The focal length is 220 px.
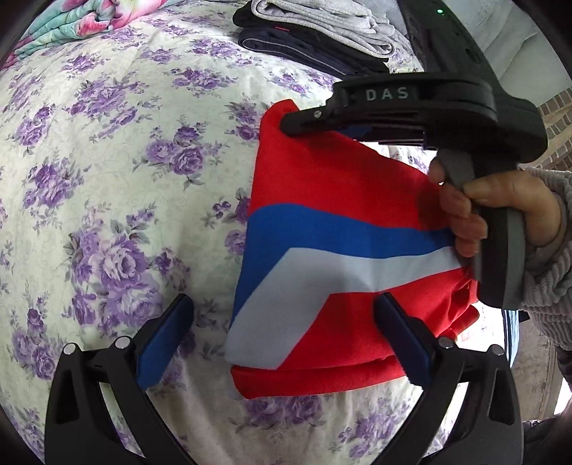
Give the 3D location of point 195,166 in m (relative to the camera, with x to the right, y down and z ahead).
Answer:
(-0.055, -0.043, 0.125)

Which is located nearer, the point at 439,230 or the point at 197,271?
the point at 197,271

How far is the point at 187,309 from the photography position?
0.091 m

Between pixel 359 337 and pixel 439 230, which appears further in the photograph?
pixel 439 230

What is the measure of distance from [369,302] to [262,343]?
0.056m

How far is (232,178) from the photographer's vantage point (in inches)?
5.18

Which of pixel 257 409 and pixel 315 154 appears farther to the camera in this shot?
pixel 315 154

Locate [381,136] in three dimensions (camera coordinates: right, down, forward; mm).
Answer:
(80, -80, 153)

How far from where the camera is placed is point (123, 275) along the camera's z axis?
0.087m

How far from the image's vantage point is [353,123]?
114 millimetres

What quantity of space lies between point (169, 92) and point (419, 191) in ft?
0.711

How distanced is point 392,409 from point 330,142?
19.5 cm

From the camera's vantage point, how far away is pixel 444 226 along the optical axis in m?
0.134

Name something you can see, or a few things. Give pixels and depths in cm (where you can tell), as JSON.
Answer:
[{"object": "floral bedspread", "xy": [125, 178], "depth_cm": 10.3}, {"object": "red pants", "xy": [321, 200]}]

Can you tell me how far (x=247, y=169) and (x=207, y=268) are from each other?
2.73 inches

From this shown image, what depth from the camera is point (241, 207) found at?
0.415ft

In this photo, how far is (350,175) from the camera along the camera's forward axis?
13.4 centimetres

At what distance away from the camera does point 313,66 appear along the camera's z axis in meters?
0.262
